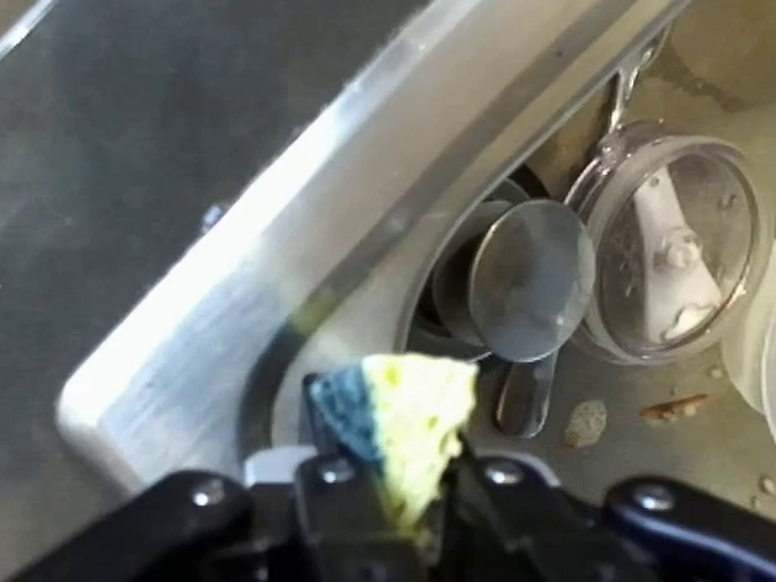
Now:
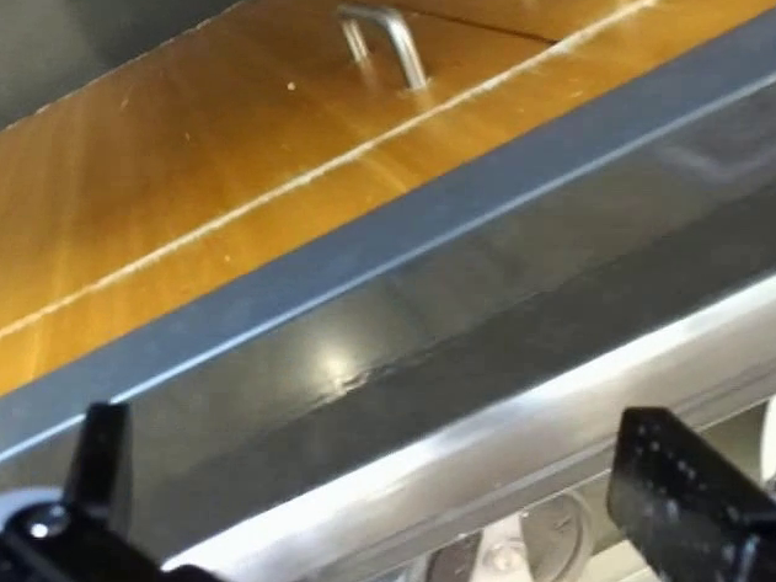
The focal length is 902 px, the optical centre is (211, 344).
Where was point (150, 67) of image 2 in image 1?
hidden
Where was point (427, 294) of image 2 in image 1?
out of view
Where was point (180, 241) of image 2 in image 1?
hidden
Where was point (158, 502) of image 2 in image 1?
[276, 41]
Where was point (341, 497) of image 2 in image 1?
out of view
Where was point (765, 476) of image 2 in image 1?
out of view
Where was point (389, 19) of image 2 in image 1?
out of view
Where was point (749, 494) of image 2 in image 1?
on the gripper
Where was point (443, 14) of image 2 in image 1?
out of view
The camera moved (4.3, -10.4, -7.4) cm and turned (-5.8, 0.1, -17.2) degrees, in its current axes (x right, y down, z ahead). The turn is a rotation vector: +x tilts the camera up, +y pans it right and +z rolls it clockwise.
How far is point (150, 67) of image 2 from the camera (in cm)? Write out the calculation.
Same point in image 1: hidden, so can't triangulate
Depth by eye ≈ 86.8 cm
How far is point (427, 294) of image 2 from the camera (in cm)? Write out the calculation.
Same point in image 1: out of view, so can't triangulate
Depth by eye ≈ 21.3 cm
